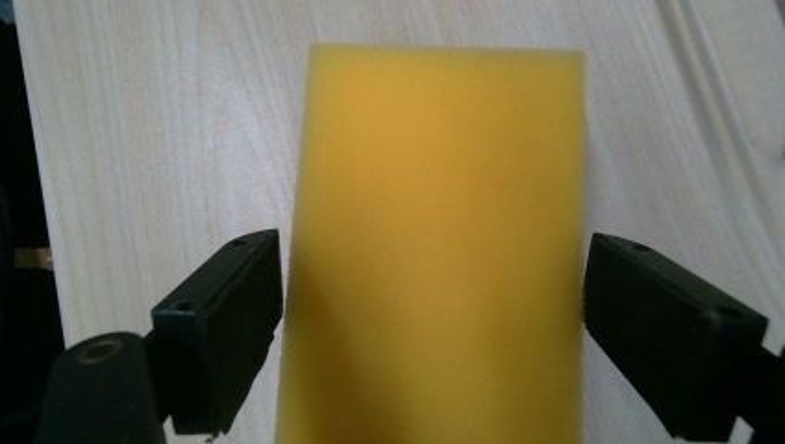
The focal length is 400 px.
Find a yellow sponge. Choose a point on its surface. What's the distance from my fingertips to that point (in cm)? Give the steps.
Where the fingertips would meet: pixel (423, 252), depth ≈ 11.2 cm
Yellow sponge: pixel (432, 357), depth ≈ 7.9 cm
Forward = object depth − fingertip depth = 7.9 − 11.2 = -3.3 cm
Right of the fingertips ≈ -0.1 cm
Down from the fingertips ≈ 1.9 cm
Distance = √(forward² + right² + down²) = √((-3.3)² + (-0.1)² + 1.9²) = 3.8 cm
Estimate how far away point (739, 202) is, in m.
0.12
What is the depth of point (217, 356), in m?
0.06
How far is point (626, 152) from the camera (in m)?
0.13
